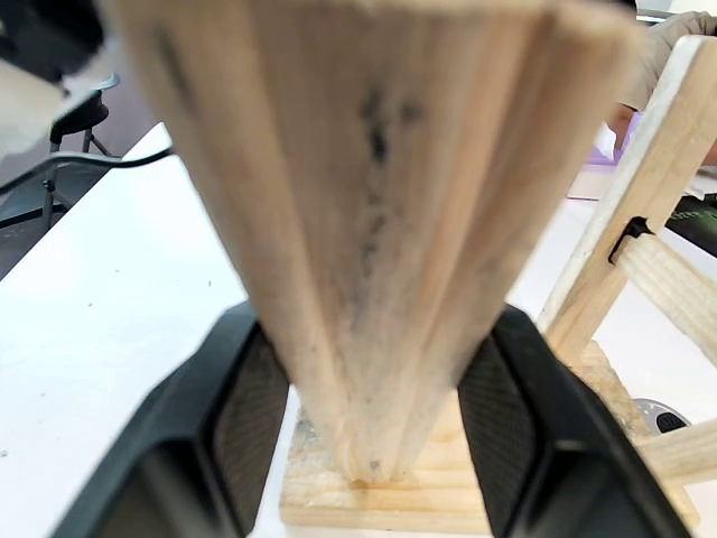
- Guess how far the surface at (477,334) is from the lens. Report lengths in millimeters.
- That's 66 mm.
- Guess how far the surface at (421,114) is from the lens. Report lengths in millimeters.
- That's 42 mm.
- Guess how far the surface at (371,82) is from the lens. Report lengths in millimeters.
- That's 40 mm.
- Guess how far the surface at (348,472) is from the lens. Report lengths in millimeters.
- That's 162 mm.
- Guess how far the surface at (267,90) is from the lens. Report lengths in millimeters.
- That's 41 mm.
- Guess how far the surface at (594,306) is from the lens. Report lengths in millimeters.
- That's 179 mm.
